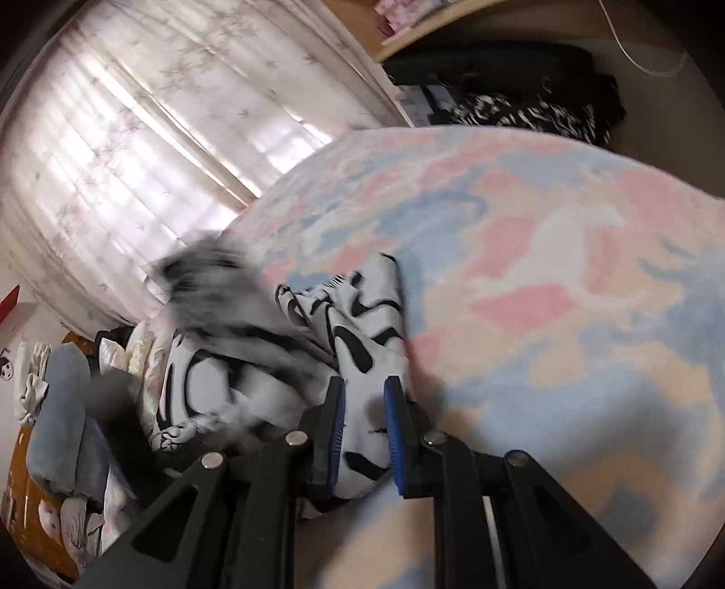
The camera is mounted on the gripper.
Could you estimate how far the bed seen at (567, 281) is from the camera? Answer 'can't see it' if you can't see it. 14.6 cm
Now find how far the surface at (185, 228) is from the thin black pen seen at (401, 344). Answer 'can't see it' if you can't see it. can't see it
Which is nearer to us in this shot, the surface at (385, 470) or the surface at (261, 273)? the surface at (385, 470)
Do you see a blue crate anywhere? nope
